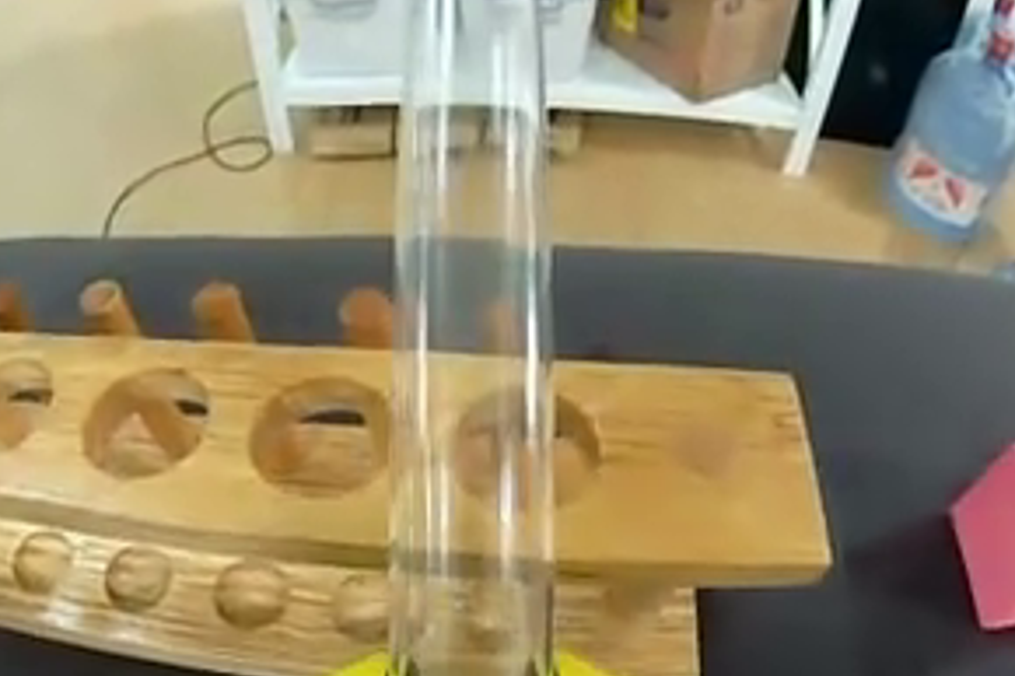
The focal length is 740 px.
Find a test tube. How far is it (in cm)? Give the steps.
Pixel: (474, 348)
Opposite edges: (393, 591), (551, 591)
Size in the image = 551 - 393 = 158 px
Physical size ≈ 2.0 cm
Distance = focal length × physical size / size in the image = 740 × 2.0 / 158 = 9.4 cm
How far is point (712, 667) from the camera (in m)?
0.169
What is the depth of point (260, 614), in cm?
15.9
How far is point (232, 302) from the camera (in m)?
0.139
